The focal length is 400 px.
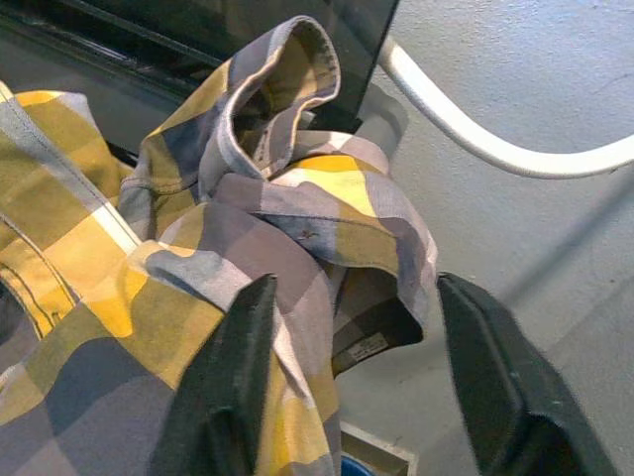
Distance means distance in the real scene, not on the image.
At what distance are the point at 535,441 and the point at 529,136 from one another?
1.285ft

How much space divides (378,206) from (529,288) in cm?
39.6

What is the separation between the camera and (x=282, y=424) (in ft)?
0.36

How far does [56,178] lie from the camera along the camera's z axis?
0.20 metres

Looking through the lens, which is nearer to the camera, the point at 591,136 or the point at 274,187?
the point at 274,187

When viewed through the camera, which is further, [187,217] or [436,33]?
[436,33]

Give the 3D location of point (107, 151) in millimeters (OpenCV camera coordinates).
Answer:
(-124, -49, 238)

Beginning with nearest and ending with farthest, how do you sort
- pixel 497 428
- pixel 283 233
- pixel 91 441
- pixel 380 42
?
pixel 497 428 → pixel 91 441 → pixel 283 233 → pixel 380 42

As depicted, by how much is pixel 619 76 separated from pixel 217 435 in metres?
0.43

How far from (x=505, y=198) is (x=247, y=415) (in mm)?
426

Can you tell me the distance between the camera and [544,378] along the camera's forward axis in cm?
7.4

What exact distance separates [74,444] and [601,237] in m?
0.48

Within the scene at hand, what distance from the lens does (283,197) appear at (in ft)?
0.49

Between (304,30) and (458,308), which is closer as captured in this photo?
(458,308)

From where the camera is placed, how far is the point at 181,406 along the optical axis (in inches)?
2.84

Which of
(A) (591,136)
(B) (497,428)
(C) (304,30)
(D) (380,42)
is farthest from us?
(A) (591,136)

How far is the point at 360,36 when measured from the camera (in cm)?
23.2

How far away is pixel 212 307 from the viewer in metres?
0.12

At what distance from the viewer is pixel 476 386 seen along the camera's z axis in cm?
8.5

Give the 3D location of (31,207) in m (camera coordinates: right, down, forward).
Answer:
(-0.137, -0.012, 0.192)

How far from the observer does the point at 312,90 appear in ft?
0.64

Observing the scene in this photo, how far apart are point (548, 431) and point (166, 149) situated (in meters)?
0.23

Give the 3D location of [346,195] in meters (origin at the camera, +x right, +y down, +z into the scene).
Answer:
(0.012, -0.015, 0.163)
